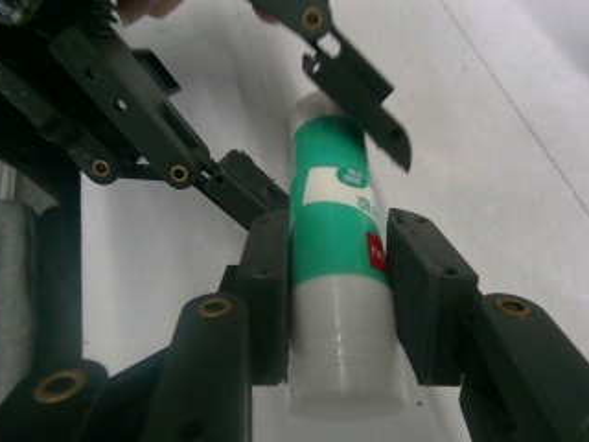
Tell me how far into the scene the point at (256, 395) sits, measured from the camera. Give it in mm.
~142 mm
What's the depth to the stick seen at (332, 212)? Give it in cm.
~8.6 cm
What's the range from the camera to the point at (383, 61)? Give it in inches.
~7.0 in
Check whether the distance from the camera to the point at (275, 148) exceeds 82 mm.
yes
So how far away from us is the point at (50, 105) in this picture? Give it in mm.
~112 mm
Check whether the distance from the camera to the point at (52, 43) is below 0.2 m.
yes
